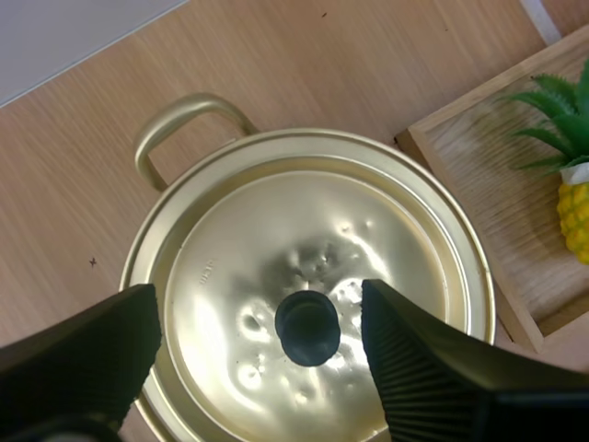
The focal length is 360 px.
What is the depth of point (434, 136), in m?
0.23
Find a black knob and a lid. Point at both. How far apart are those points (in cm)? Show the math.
Black knob: pixel (306, 321), depth ≈ 13.6 cm
Lid: pixel (307, 211), depth ≈ 16.6 cm
Gap across the image ≈ 4.3 cm
Depth gap = 16.6 - 13.6 = 3.0 cm
Distance = √(gap across the image² + depth gap²) = √(4.3² + 3.0²) = 5.2 cm
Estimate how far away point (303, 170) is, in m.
0.17
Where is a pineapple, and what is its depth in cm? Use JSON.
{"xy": [561, 98], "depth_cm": 19.0}
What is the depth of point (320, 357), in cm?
13.5
